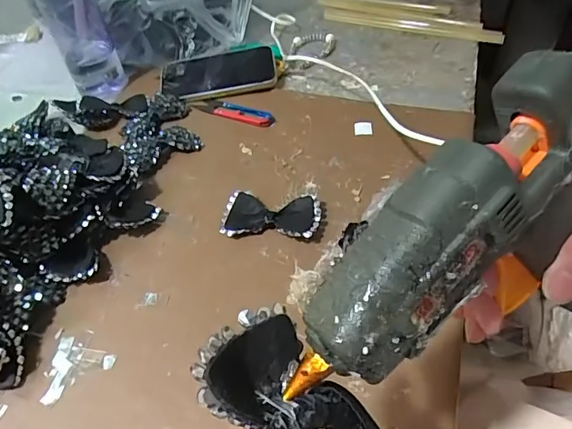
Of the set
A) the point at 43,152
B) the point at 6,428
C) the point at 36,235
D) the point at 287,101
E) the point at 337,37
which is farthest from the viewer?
the point at 337,37

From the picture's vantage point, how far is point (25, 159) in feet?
1.54

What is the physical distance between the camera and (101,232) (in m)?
0.44

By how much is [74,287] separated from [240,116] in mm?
283

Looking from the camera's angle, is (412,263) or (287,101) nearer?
(412,263)

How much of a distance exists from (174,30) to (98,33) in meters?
0.11

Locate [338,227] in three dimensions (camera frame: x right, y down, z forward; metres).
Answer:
(0.052, 0.013, 0.443)

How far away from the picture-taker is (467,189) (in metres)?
0.18

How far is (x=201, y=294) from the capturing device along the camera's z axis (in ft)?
1.31

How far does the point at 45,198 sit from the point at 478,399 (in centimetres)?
45.2

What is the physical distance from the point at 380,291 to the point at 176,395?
235mm

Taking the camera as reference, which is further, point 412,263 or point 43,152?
point 43,152

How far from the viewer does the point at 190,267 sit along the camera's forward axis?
421 mm

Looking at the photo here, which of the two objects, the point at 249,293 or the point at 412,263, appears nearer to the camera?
the point at 412,263

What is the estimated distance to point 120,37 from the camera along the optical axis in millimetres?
634

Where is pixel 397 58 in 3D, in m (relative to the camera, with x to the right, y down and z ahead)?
(0.158, -0.222, 0.651)

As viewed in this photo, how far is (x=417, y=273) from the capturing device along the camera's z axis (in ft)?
0.57

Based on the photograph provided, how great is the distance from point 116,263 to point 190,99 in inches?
10.40

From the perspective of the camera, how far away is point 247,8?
2.216 ft

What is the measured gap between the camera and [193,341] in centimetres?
37.1

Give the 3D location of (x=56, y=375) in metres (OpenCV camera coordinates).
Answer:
(-0.185, 0.130, 0.359)

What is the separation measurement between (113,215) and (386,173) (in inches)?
11.25

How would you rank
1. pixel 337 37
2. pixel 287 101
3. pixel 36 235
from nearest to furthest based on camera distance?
pixel 36 235 < pixel 287 101 < pixel 337 37
